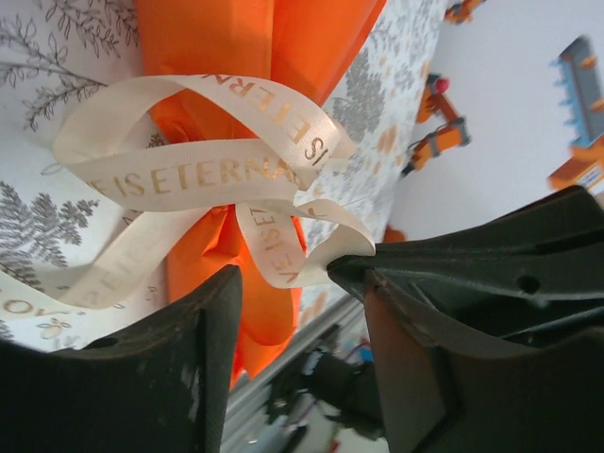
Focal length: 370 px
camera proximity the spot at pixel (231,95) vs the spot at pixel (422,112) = the spot at pixel (231,95)
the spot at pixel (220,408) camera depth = 115 mm
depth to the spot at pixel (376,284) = 123 mm
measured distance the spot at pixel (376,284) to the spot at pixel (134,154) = 94 mm
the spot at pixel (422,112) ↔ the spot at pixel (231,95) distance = 666 mm
